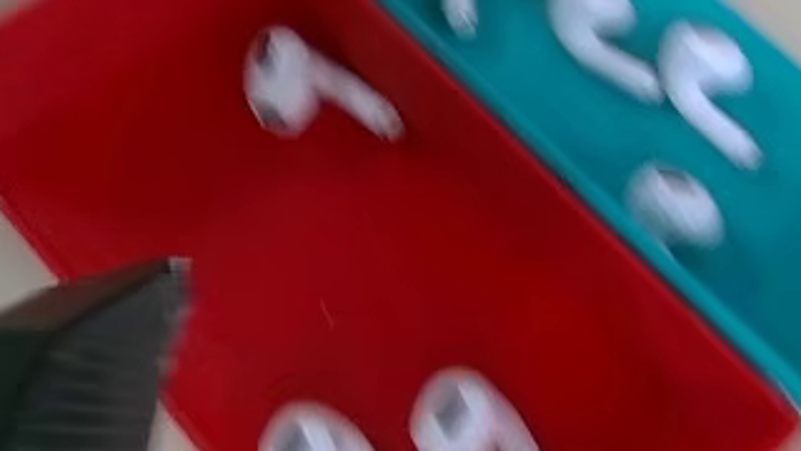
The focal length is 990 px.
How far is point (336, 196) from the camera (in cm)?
23.2
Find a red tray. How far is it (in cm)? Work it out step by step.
Pixel: (326, 289)
Opposite edges: (188, 432), (524, 150)
Span in pixels = sqrt((524 - 188)^2 + (432 - 150)^2) = 439 px
Real span: about 9.1 cm
Distance = focal length * real span / span in pixels = 990 * 9.1 / 439 = 20.5 cm
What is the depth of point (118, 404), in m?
0.09
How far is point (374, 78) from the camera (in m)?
0.24
